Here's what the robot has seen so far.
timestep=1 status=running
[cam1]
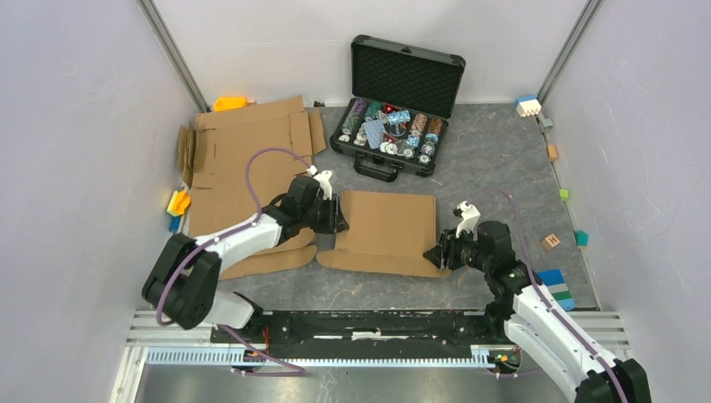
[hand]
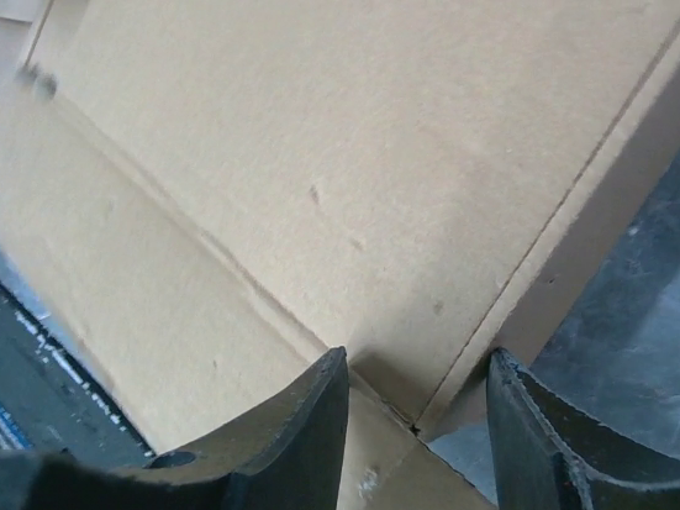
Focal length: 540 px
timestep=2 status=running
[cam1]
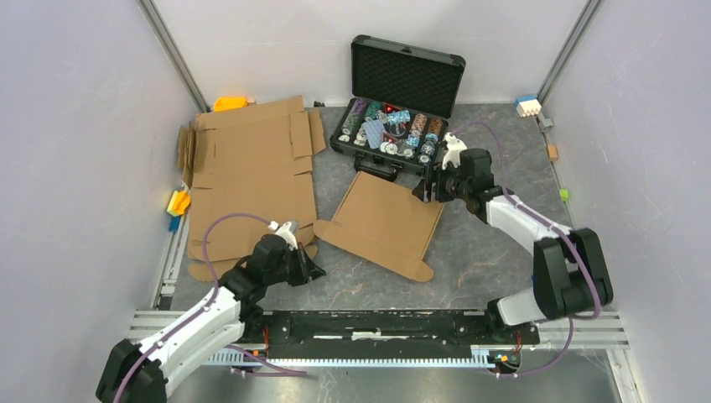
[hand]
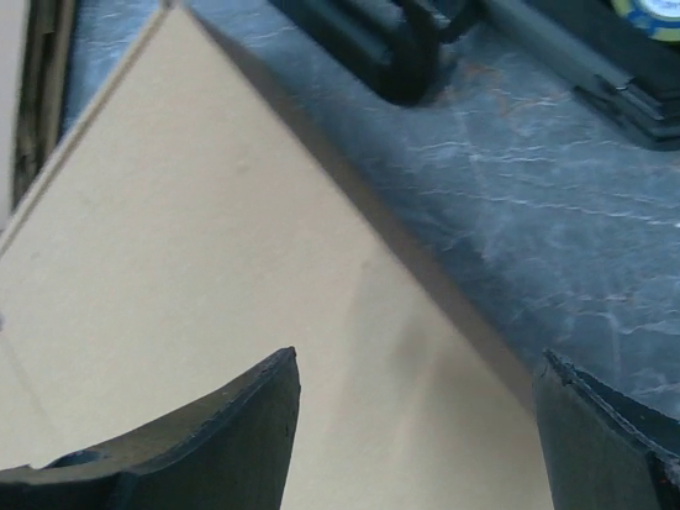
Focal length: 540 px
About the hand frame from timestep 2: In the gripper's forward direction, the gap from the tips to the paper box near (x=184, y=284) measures 0.06 m.
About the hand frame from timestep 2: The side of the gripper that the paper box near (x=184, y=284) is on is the left.
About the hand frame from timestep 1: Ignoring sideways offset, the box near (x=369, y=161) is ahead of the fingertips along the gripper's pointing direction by 0.05 m.
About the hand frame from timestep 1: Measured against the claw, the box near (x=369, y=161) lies left.
